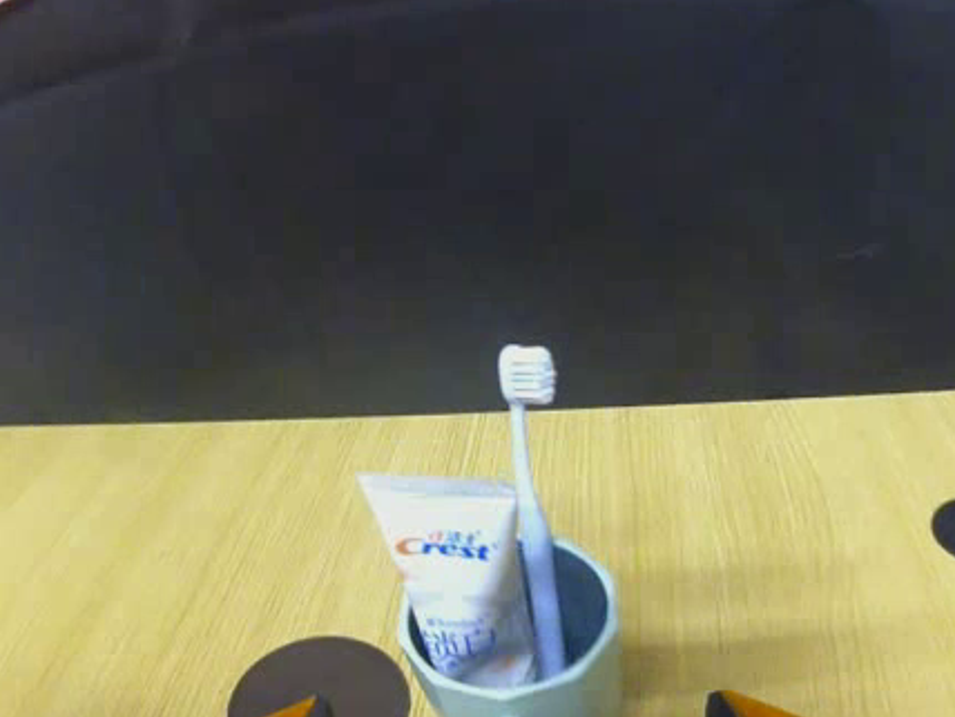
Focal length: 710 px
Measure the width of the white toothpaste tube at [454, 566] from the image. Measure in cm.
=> 3.5 cm
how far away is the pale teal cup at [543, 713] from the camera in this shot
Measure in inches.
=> 8.7 in
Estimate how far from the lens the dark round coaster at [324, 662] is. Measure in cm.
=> 34.5 cm
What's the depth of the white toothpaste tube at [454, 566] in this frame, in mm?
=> 198 mm
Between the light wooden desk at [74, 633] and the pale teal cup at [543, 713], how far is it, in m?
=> 0.324 m
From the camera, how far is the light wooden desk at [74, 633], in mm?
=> 372 mm
